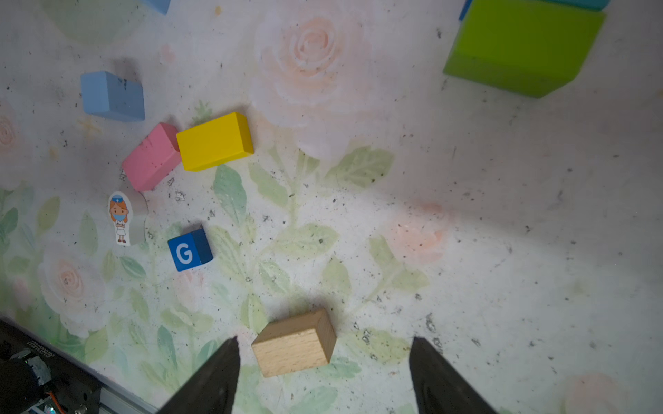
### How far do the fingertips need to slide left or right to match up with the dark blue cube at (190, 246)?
Left: 11.9 cm

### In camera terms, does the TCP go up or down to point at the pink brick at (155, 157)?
Up

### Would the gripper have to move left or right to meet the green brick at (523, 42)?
Right

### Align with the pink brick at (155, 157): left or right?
Left

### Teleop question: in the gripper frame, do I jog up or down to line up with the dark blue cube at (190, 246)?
Down

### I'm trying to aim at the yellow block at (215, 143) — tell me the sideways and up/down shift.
Left: 8.7 cm and up: 5.4 cm

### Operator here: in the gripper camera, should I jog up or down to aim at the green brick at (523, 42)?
Up

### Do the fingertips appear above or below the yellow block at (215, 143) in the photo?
Below

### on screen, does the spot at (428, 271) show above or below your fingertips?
Above

